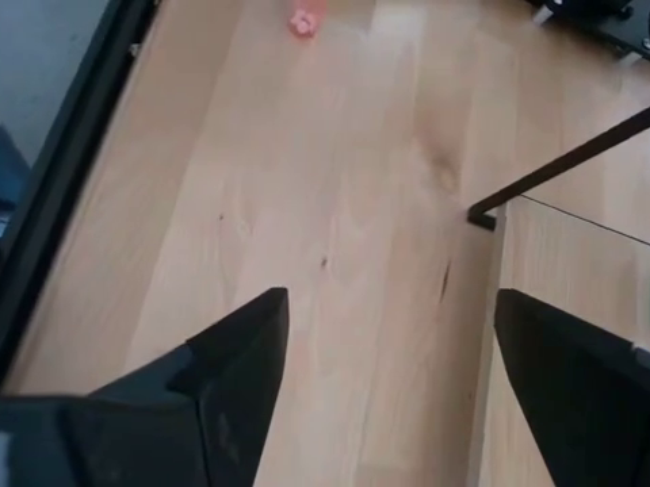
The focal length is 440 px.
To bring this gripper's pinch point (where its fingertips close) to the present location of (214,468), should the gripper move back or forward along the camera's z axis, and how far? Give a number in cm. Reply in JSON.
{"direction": "back", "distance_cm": 4.0}

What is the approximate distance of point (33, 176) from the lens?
0.250m

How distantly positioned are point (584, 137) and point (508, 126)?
0.272 ft

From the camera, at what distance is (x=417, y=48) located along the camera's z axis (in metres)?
0.351

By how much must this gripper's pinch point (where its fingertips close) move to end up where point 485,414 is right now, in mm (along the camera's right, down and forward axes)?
(74, 78, 132)

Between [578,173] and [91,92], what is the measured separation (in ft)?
1.229

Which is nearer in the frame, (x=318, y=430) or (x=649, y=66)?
(x=318, y=430)

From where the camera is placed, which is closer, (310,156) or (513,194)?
(513,194)

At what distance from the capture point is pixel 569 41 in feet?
1.335

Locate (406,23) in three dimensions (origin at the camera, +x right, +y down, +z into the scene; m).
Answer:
(0.068, -0.180, 0.354)

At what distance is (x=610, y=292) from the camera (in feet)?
0.931

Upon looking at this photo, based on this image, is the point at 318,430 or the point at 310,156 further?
the point at 310,156

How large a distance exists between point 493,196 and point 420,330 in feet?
0.340

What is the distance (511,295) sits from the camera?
0.100 meters

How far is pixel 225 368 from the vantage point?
7.0 cm

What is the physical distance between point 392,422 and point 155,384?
0.234 meters

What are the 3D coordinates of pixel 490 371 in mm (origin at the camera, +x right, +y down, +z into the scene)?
(96, 74, 248)

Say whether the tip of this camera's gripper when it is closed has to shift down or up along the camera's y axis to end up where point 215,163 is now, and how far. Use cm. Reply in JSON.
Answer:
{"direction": "up", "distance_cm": 6.9}

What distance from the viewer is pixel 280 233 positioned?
11.06 inches

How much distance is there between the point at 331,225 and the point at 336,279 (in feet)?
0.119

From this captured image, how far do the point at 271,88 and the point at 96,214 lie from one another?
139mm

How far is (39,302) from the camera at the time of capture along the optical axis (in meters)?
0.237

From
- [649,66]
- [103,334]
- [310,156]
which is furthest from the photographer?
[649,66]

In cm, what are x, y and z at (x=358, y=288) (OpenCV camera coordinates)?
(2.2, 3.0, 28.5)

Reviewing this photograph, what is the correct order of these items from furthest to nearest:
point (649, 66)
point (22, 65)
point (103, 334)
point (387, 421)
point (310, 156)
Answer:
1. point (22, 65)
2. point (649, 66)
3. point (310, 156)
4. point (387, 421)
5. point (103, 334)

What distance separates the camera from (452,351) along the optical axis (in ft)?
0.959

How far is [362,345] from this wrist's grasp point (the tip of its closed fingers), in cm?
17.5
